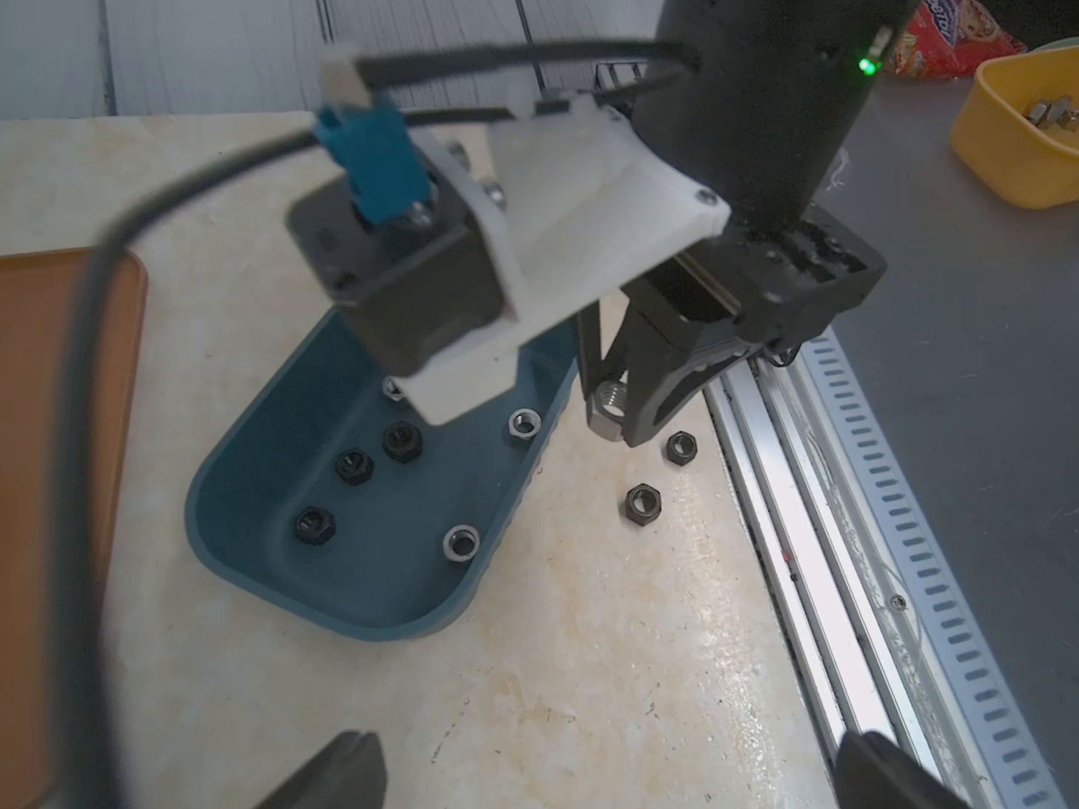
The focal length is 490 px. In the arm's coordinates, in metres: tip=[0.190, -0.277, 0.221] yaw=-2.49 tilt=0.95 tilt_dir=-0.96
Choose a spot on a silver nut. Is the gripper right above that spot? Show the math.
Silver nut: at (521, 416)
Going straight down, the gripper lands at: (571, 742)
Error right in the picture ~ -0.040 m
Error up in the picture ~ 0.197 m
Picture right, in the arm's axes = (cos(yaw), sin(yaw)) = (cos(-2.49), sin(-2.49)) = (-0.795, -0.606)
Picture up, in the arm's axes = (-sin(yaw), cos(yaw)) = (0.606, -0.795)
Move = error right * picture right + error up * picture up = -0.040 * (-0.795, -0.606) + 0.197 * (0.606, -0.795) = (0.151, -0.132) m
Target = tip + move = (0.190, -0.277) + (0.151, -0.132) = (0.341, -0.409) m
Distance to move = sqrt(0.151**2 + (-0.132)**2) = 0.201 m
Lined up (within 0.02 m)? 0.201 >= 0.02, so no
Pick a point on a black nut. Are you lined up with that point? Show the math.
Black nut: at (644, 499)
Going straight down, the gripper lands at: (571, 742)
Error right in the picture ~ 0.048 m
Error up in the picture ~ 0.141 m
Picture right, in the arm's axes = (cos(yaw), sin(yaw)) = (cos(-2.49), sin(-2.49)) = (-0.795, -0.606)
Picture up, in the arm's axes = (-sin(yaw), cos(yaw)) = (0.606, -0.795)
Move = error right * picture right + error up * picture up = 0.048 * (-0.795, -0.606) + 0.141 * (0.606, -0.795) = (0.047, -0.141) m
Target = tip + move = (0.190, -0.277) + (0.047, -0.141) = (0.237, -0.418) m
Distance to move = sqrt(0.047**2 + (-0.141)**2) = 0.149 m
Lined up (within 0.02 m)? 0.149 >= 0.02, so no
